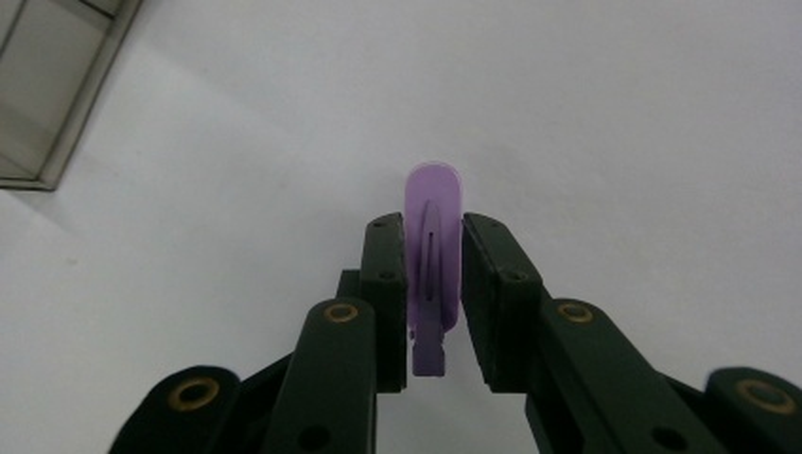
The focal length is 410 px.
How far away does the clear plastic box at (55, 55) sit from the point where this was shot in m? 0.143
